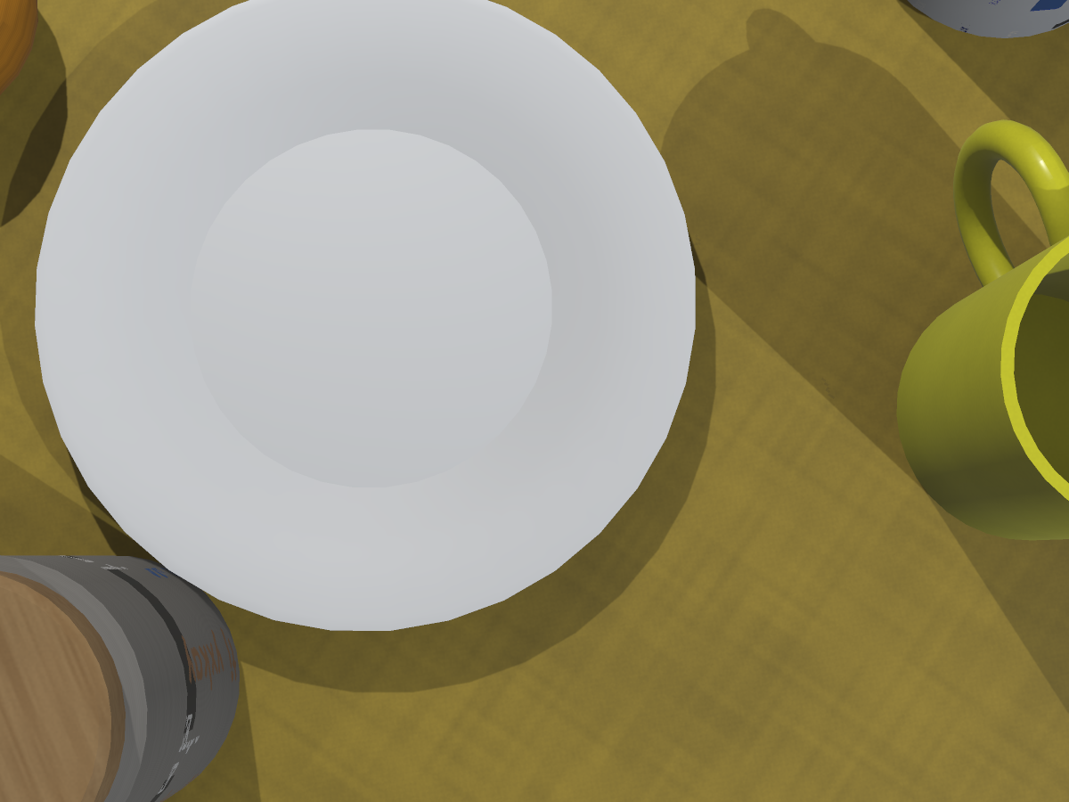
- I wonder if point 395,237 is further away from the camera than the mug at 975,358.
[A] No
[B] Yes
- [B]
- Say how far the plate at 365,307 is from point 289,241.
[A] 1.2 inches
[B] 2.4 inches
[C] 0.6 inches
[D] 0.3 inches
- [A]
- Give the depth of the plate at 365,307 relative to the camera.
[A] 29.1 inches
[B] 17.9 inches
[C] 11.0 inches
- [B]
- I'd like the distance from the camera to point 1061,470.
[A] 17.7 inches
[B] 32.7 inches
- [A]
